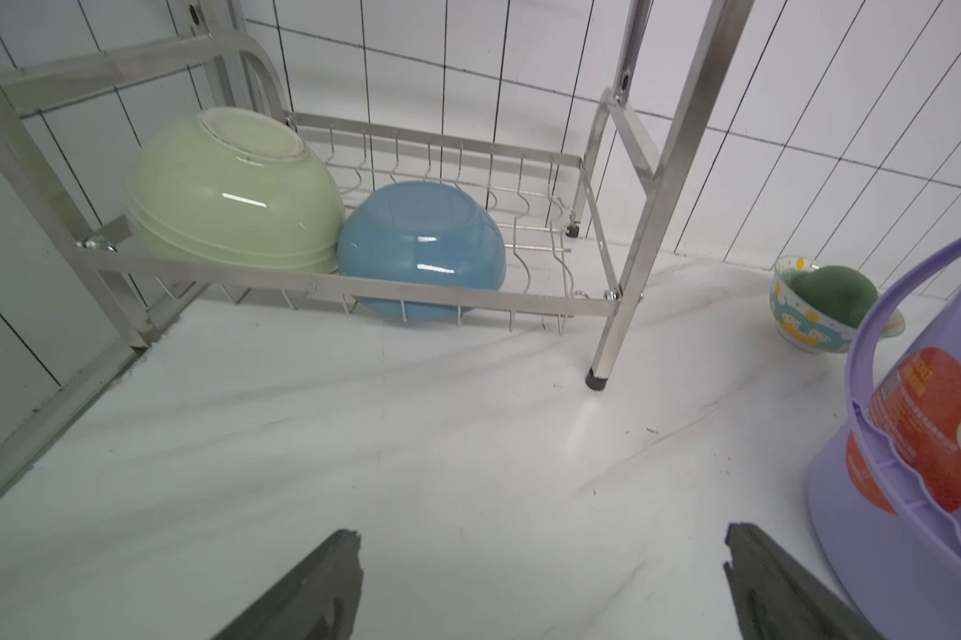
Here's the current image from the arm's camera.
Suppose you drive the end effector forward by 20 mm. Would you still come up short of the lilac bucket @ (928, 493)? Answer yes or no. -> yes
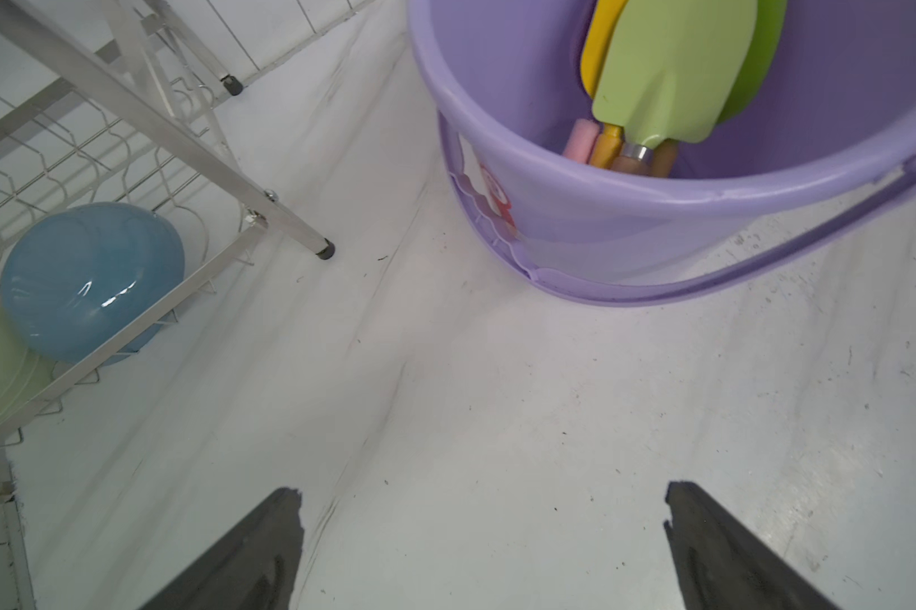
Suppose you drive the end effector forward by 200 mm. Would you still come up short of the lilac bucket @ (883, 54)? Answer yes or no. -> no
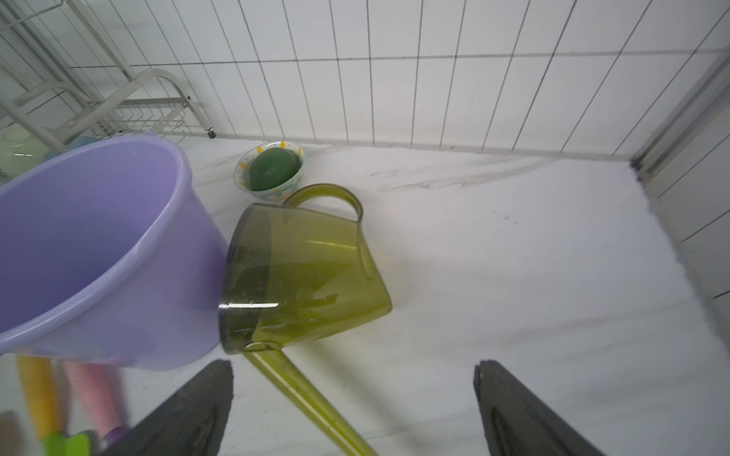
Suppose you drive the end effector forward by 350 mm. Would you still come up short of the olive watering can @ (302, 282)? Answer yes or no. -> no
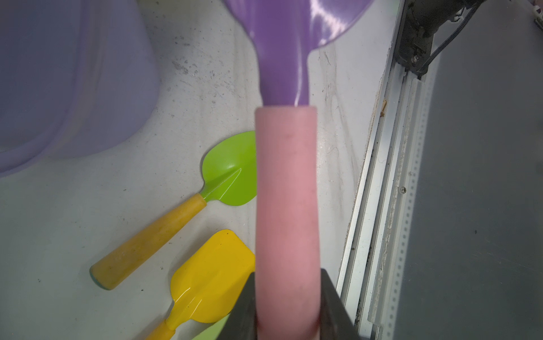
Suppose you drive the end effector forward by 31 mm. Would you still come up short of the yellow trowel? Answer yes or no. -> yes
